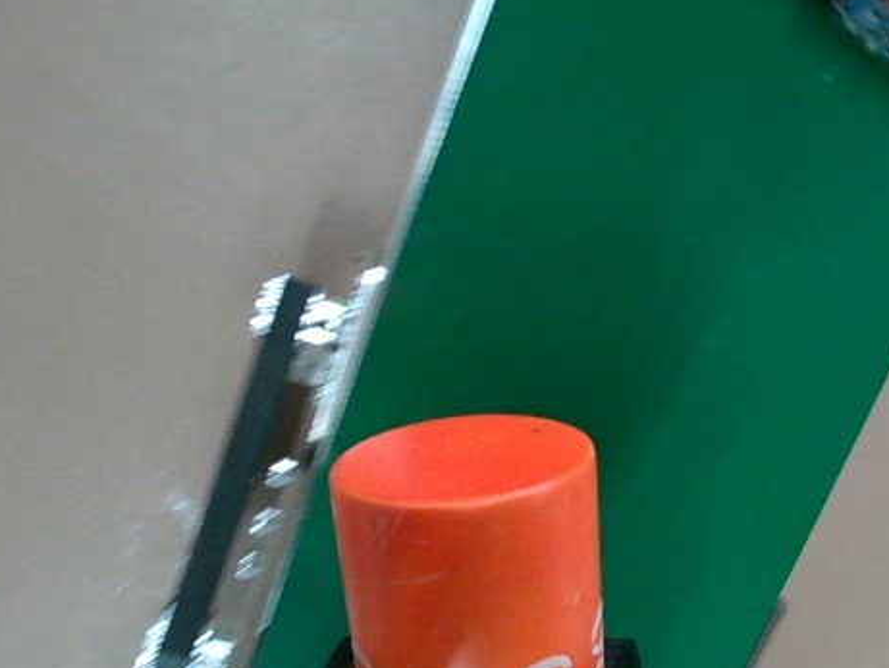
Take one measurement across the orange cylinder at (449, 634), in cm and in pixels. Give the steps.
Actual size: about 4.3 cm
Endpoints: (354, 638), (602, 629)
Size in the image = sqrt((602 - 354)^2 + (638 - 629)^2) = 248 px
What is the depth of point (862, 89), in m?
0.196
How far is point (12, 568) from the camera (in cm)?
25.3
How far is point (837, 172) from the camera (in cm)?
20.1
